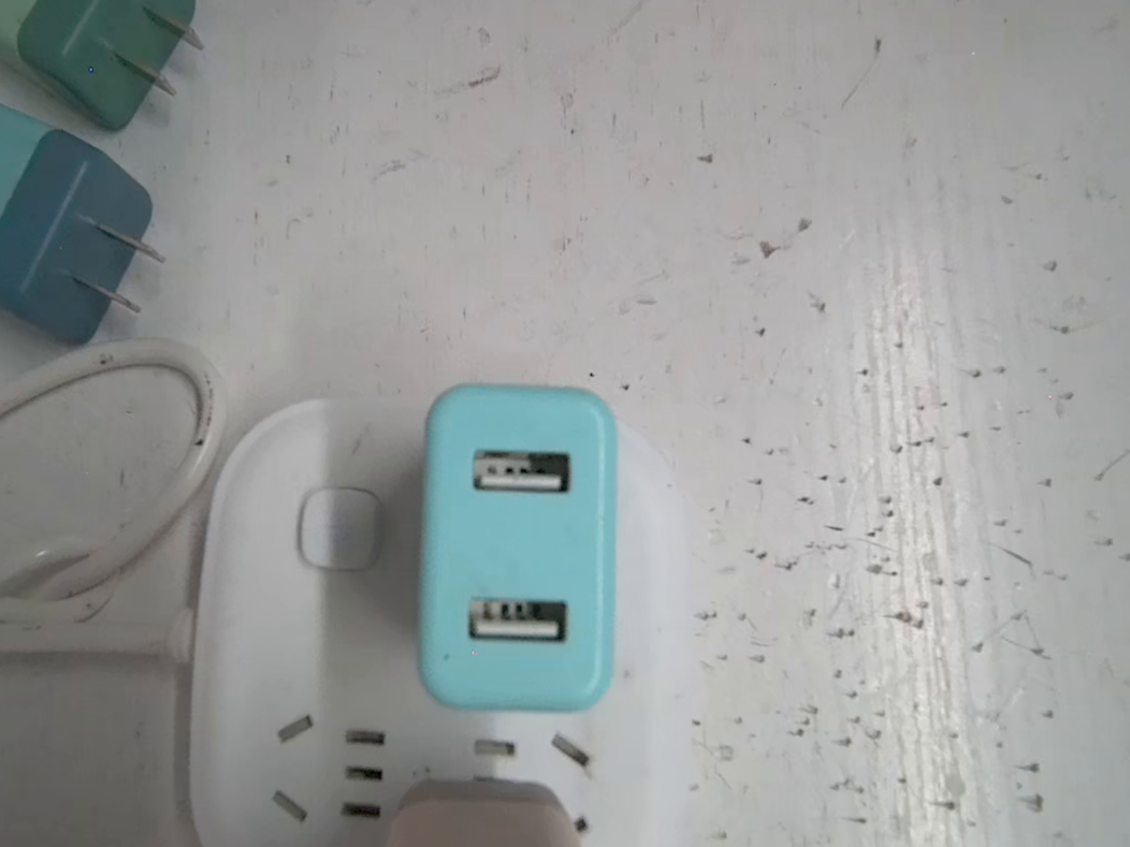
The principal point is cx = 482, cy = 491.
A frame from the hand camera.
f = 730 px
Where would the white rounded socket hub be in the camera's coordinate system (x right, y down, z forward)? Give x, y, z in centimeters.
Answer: (-4.4, 4.9, 14.3)
